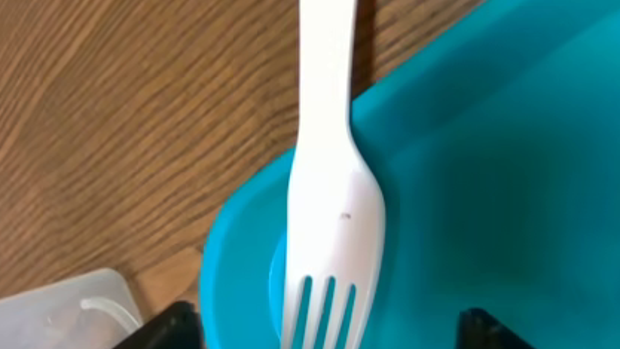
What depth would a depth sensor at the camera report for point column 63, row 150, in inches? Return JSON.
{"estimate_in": 8.1}
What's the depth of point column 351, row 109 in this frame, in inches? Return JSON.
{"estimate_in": 4.3}
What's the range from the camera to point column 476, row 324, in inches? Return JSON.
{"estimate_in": 3.3}
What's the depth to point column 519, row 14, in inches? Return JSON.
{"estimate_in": 3.5}
